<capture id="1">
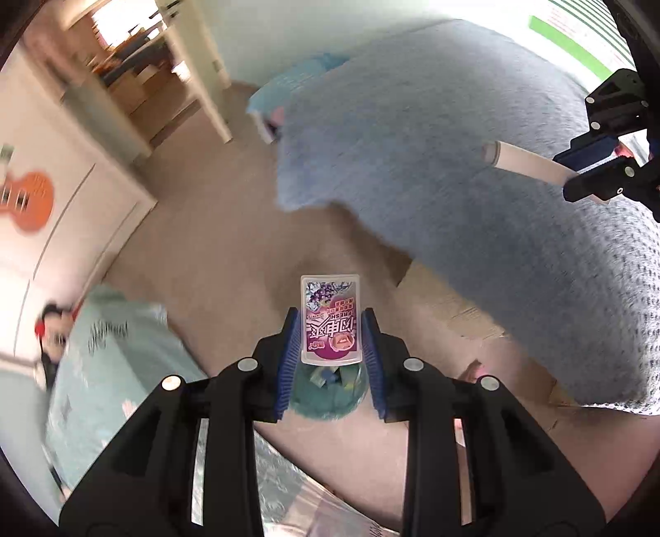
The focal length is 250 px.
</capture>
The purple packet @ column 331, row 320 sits 114 millimeters from the camera.
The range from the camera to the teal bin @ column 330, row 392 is 723 millimeters.
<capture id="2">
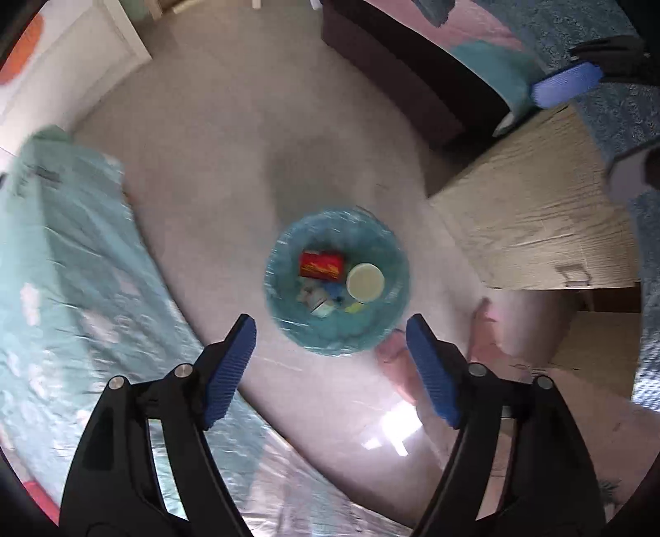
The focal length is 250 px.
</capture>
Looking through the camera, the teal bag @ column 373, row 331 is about 416 millimeters away.
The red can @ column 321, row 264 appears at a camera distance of 534 millimeters.
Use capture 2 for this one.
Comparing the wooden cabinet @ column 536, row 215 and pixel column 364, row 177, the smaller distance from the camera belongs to the wooden cabinet @ column 536, row 215.
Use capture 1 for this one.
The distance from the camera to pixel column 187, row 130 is 1429 millimeters.
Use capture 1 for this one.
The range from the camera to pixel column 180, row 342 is 792 millimeters.
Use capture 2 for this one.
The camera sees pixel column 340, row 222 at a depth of 422 millimeters.
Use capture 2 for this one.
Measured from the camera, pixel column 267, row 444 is 437 millimeters away.
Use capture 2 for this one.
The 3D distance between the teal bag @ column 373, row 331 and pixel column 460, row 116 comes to 559 millimeters.
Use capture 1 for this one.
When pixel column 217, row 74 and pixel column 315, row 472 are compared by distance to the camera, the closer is pixel column 315, row 472.
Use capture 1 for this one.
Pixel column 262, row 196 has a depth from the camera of 1114 millimeters.
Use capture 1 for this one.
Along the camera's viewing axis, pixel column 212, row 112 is 1080 millimeters out.
